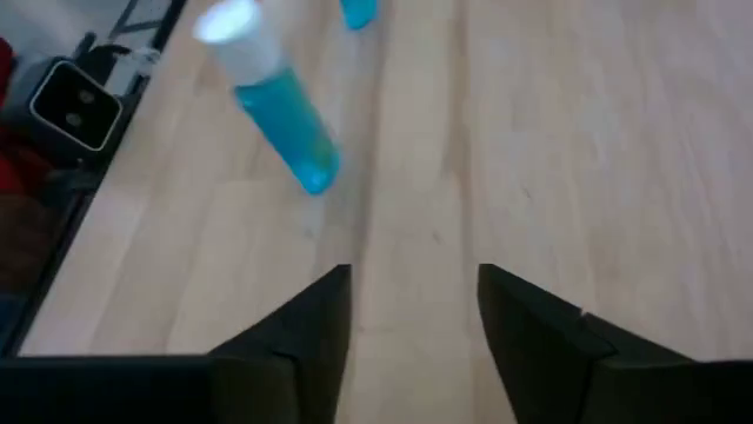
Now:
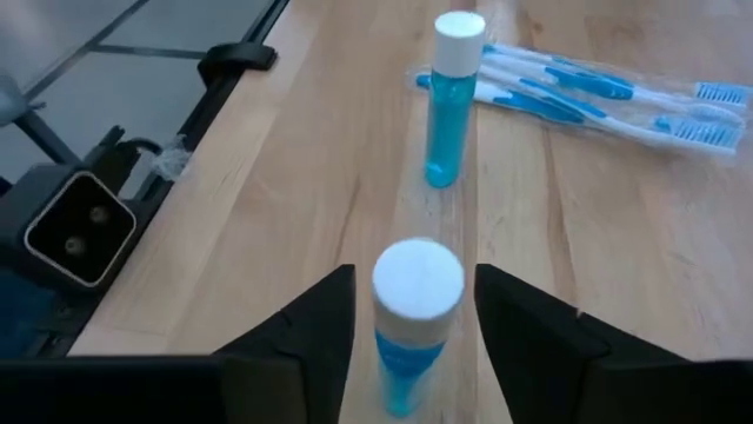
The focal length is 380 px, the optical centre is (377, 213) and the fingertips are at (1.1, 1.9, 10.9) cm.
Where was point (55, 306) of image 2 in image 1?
[80, 171]
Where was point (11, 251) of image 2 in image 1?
[21, 117]
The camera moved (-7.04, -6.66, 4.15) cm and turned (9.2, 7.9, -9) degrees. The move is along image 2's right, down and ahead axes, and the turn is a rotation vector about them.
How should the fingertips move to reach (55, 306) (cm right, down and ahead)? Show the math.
Match in image 1: (80, 171)
Lens distortion: small
Without the rotation = (80, 171) rotated by (-9.2, -7.9, 9) degrees = (-2, 175)
Disparity in y = 175 - 306 = -131 px
Pixels from centre = 175 - 213 = -38 px
Depth = (focal length × move down - pixels from centre × move ahead) / disparity = (380 × (-6.66) - (-38) × 4.15) / (-131) = (-2530.8 - (-157.7)) / (-131) = -2373.1 / (-131) = 18.1 cm
Right of the camera ≈ -15.6 cm
Down from the camera ≈ 4.5 cm
Offset = (right, down, depth) - fingertips = (-15.6, 4.5, 18.1) - (1.1, 1.9, 10.9) = (-16.7, 2.6, 7.2) cm
Is that point where the fingertips would close? no
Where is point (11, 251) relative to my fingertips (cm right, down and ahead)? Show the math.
Match in image 1: (21, 117)
Lens distortion: small
Without the rotation = (21, 117) rotated by (-9.2, -7.9, 9) degrees = (-55, 106)
Disparity in y = 106 - 251 = -145 px
Pixels from centre = 106 - 213 = -107 px
Depth = (focal length × move down - pixels from centre × move ahead) / disparity = (380 × (-6.66) - (-107) × 4.15) / (-145) = (-2530.8 - (-444.05)) / (-145) = -2086.75 / (-145) = 14.4 cm
Right of the camera ≈ -14.1 cm
Down from the camera ≈ 1.4 cm
Offset = (right, down, depth) - fingertips = (-14.1, 1.4, 14.4) - (1.1, 1.9, 10.9) = (-15.2, -0.5, 3.5) cm
Is that point where the fingertips would close? no
